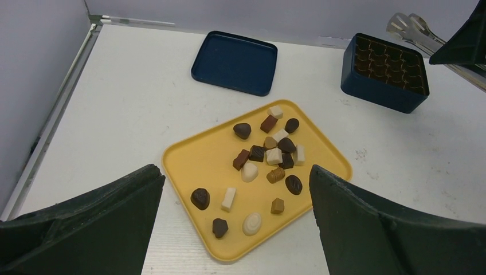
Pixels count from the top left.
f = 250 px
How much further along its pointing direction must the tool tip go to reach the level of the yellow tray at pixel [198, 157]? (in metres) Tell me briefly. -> About 0.177 metres.
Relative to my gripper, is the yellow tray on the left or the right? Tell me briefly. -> Left, I think.
